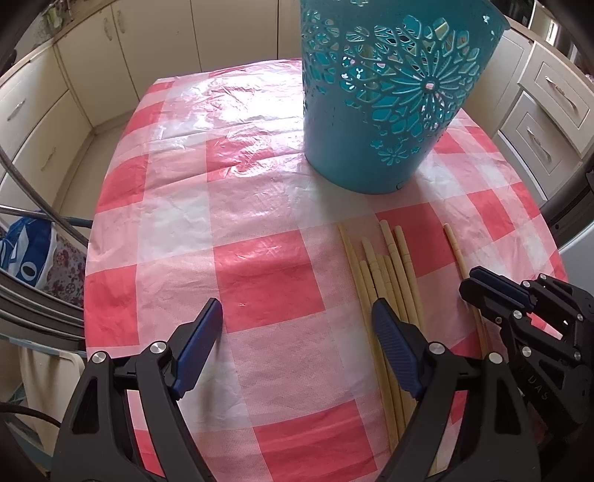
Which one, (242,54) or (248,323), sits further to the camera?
(242,54)

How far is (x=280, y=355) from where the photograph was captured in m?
0.111

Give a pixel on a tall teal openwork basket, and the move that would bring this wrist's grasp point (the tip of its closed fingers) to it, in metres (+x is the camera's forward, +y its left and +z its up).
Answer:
[382,99], offset (-0.039, -0.043, 0.105)

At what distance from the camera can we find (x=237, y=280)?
0.424 feet

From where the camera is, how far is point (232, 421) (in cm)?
9.0

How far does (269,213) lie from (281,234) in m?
0.018

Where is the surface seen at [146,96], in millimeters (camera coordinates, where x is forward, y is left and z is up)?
(231, 219, 213)

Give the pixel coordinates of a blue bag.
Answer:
[26,252]

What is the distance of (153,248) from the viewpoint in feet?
0.438

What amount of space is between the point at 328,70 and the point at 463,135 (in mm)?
253

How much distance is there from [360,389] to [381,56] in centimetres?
16.6

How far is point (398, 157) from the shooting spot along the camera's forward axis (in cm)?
12.8

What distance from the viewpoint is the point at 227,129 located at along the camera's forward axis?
0.630 feet

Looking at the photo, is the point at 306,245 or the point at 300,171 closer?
the point at 306,245

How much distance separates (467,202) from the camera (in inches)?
6.69

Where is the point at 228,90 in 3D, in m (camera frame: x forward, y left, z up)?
(0.230, 0.084, 0.188)

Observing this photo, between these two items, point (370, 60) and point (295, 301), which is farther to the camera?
point (295, 301)

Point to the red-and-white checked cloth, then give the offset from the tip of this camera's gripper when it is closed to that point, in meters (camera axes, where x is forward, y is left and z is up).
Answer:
[259, 274], offset (0.002, 0.021, 0.015)

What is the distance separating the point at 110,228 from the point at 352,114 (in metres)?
0.189

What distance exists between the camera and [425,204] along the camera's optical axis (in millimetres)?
165
